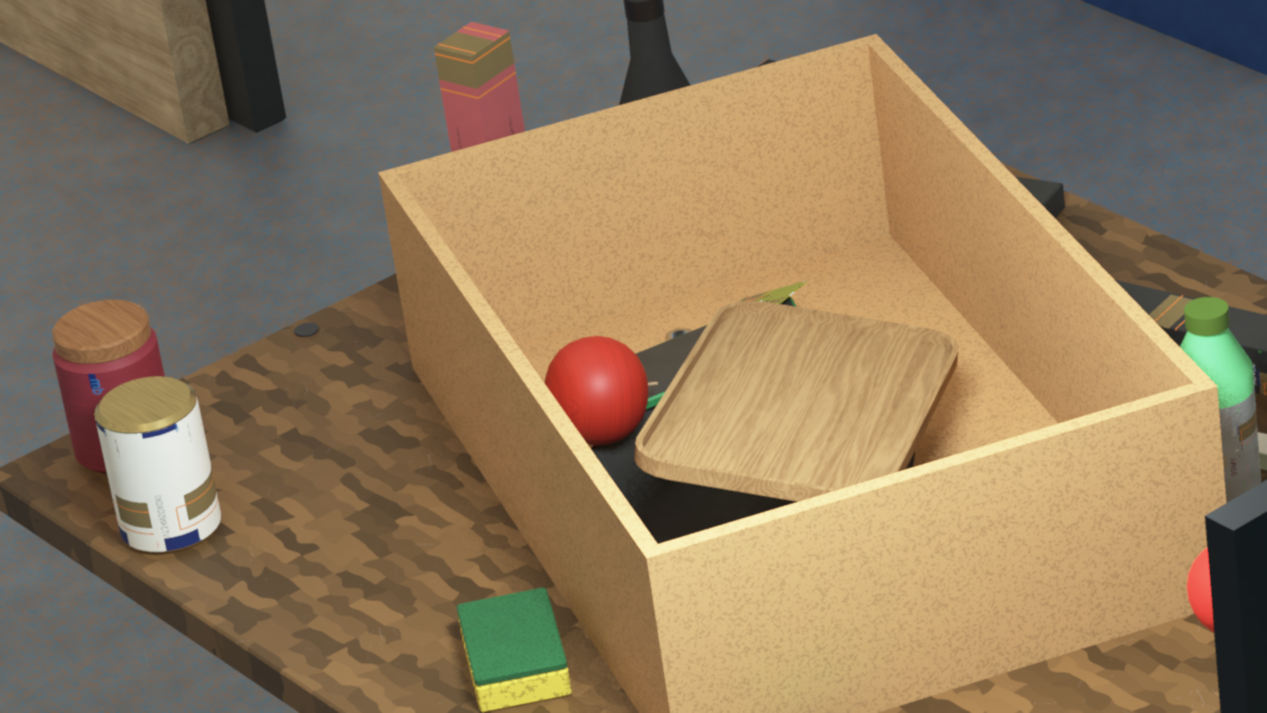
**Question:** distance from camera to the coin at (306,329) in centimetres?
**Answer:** 368 cm

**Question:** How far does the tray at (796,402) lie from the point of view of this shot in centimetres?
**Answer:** 330 cm

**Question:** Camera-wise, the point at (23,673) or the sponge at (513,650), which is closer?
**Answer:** The sponge at (513,650)

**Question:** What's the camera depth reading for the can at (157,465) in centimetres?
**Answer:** 338 cm

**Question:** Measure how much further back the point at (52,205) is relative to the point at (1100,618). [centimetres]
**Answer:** 245 cm

